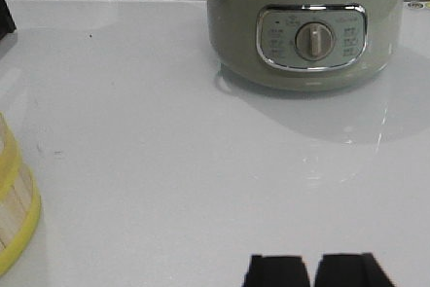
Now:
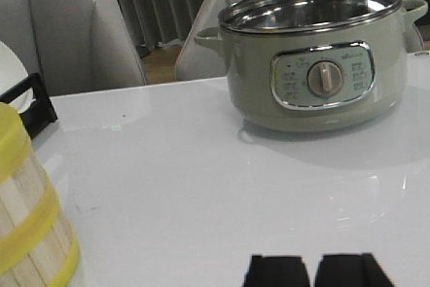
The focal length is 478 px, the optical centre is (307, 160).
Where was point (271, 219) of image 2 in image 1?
[244, 190]
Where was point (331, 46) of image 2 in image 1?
[325, 7]
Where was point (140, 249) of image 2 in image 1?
[105, 208]
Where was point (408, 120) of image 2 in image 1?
[392, 87]
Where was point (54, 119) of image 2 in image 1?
[13, 29]
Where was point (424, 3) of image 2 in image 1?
out of view
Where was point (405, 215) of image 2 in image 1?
[377, 203]
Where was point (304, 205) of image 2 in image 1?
[279, 178]
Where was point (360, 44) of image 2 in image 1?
[356, 7]
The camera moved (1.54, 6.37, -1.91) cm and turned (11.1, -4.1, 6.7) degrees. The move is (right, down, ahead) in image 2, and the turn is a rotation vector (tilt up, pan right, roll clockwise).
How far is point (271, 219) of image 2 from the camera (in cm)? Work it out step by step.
Match in image 1: (244, 190)
Lens distortion: small
Without the rotation = (244, 190) rotated by (-11.1, 4.1, -6.7) degrees = (287, 290)
Parallax in y = 290 - 219 = 71 px
Pixels from centre = 290 - 160 = 130 px
Depth = (focal length * move down - pixels from centre * move ahead) / parallax = (478 * 6.37 - 130 * (-1.91)) / 71 = (3044.86 - (-248.3)) / 71 = 3293.16 / 71 = 46.4 cm
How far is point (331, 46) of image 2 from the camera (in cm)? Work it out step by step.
Match in image 1: (325, 7)
Lens distortion: small
Without the rotation = (325, 7) rotated by (-11.1, 4.1, -6.7) degrees = (346, 101)
Parallax in y = 101 - 46 = 55 px
Pixels from centre = 101 - 160 = -59 px
Depth = (focal length * move down - pixels from centre * move ahead) / parallax = (478 * 6.37 - (-59) * (-1.91)) / 55 = (3044.86 - 112.69) / 55 = 2932.17 / 55 = 53.3 cm
